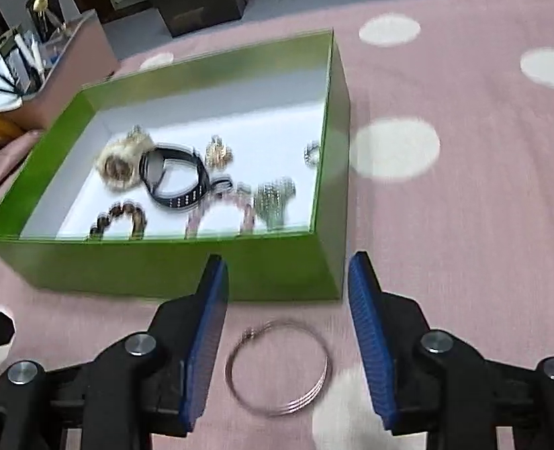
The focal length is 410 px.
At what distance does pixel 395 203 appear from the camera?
0.904ft

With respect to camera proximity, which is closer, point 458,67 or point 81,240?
point 81,240

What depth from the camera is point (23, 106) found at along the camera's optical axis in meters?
0.47

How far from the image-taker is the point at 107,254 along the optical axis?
0.24m

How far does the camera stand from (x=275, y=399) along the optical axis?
217mm

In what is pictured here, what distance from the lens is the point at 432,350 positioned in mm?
78

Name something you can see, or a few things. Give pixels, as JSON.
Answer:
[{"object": "green box", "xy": [190, 268]}, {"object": "silver bangle", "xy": [279, 367]}]

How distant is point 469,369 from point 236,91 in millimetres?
343

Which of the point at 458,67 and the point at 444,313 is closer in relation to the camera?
the point at 444,313

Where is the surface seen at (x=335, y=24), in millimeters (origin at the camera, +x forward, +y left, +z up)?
(464, -72, 246)

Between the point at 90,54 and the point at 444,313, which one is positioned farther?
the point at 90,54

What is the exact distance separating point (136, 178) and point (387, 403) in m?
0.33

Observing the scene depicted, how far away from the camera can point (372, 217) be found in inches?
10.82

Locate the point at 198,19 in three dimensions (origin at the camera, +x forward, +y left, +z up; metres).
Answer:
(1.695, 0.368, 0.922)

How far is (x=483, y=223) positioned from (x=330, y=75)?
0.14 m

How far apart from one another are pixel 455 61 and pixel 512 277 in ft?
0.78

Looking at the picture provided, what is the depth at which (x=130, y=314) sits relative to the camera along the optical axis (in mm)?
282

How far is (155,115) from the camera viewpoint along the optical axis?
40.6cm
